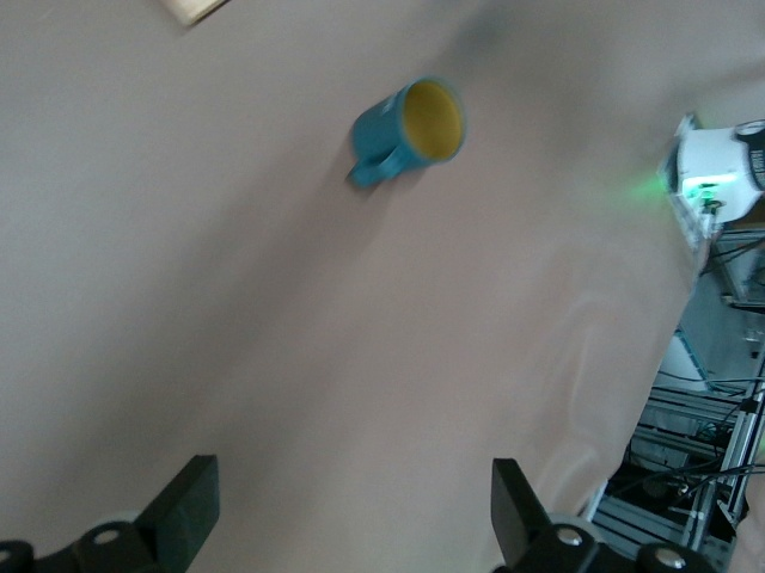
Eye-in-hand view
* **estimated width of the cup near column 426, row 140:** 7.0 centimeters
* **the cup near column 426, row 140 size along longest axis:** 11.7 centimeters
